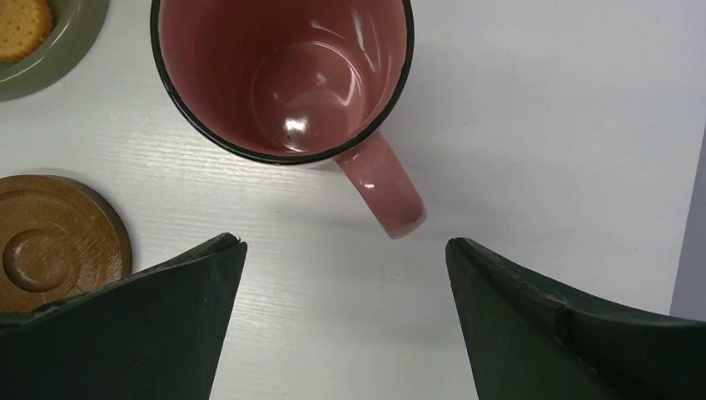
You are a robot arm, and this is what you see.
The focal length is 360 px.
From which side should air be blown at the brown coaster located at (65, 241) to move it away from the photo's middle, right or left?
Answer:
Right.
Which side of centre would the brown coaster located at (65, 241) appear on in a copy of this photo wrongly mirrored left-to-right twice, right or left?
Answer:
Left.
